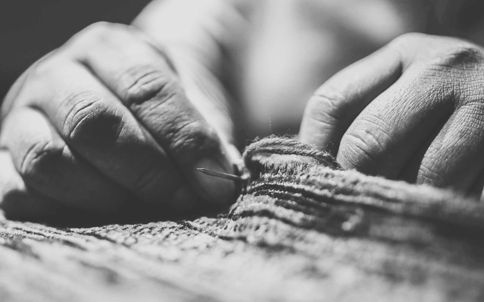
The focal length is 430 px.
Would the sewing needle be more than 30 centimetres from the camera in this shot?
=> no
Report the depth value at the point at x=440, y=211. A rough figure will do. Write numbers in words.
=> eight centimetres
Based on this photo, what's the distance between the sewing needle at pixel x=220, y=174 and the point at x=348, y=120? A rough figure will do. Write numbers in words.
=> four centimetres
